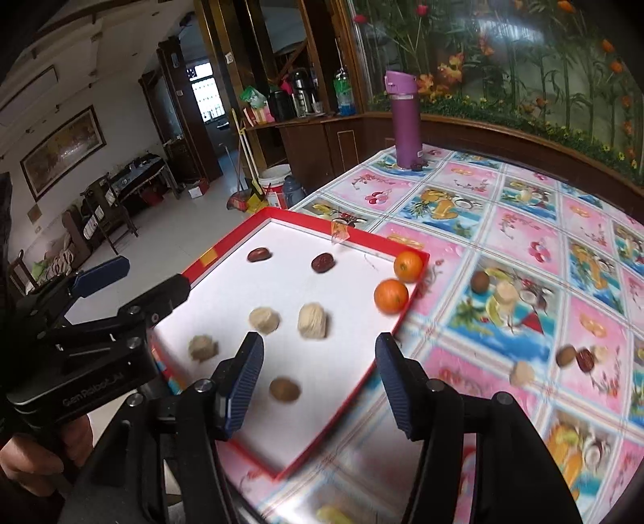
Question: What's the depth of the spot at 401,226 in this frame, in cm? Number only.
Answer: 33.7

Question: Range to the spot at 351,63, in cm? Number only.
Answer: 101.8

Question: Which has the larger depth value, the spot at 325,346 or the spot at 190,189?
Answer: spot at 190,189

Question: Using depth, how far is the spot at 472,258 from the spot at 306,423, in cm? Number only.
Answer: 25.8

